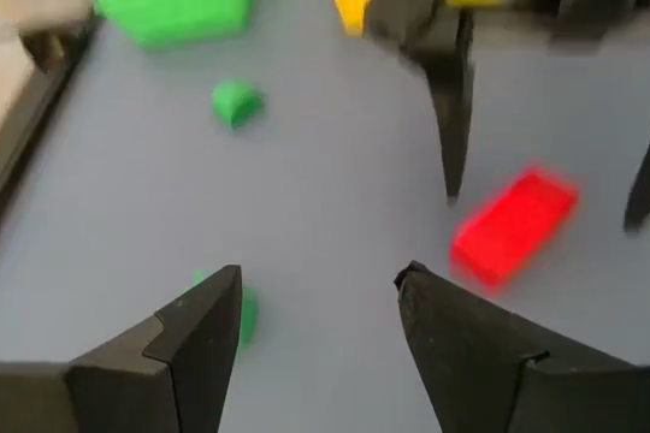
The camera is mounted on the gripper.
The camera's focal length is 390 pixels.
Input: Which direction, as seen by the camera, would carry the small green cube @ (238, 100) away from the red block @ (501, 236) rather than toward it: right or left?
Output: Left
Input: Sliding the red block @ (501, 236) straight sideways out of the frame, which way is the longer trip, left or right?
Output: Left
